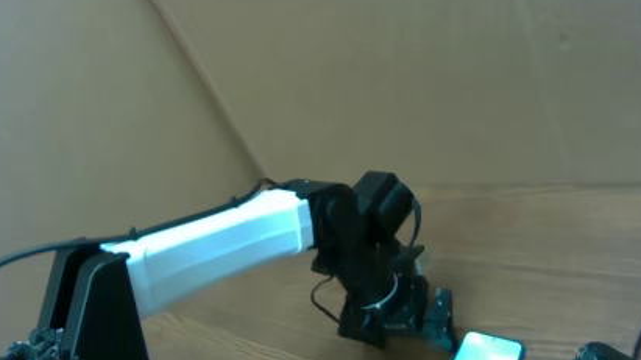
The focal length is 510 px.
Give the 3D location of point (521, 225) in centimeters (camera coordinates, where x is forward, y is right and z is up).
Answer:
(73.0, 29.3, -6.6)

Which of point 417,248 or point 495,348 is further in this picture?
point 417,248

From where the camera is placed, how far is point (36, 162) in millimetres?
925

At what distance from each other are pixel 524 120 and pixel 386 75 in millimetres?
223

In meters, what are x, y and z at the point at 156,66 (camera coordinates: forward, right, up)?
(1.095, -0.351, 0.245)

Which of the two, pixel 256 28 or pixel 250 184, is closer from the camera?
pixel 256 28

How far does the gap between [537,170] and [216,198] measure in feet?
2.374

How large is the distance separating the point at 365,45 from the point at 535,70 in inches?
10.20

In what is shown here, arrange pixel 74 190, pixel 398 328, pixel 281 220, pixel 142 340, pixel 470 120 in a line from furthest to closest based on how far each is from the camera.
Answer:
1. pixel 74 190
2. pixel 470 120
3. pixel 398 328
4. pixel 281 220
5. pixel 142 340

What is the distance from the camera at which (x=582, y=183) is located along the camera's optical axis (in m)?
0.731

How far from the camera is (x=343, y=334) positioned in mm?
635

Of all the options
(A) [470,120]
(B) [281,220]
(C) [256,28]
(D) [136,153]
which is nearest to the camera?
(B) [281,220]

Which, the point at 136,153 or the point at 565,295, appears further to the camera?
the point at 136,153

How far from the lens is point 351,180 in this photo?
103.4 centimetres

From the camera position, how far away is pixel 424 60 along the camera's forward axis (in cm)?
74.7

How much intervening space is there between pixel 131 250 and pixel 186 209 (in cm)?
76.5

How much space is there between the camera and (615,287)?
582 millimetres

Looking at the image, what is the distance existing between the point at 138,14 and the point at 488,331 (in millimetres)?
913

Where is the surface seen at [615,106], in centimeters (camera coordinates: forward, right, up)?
(63.0, 37.3, 9.3)

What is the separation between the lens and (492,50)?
26.52 inches

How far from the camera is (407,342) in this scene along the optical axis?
670 millimetres

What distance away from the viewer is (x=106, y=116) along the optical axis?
1017mm

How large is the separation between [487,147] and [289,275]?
40.9 cm
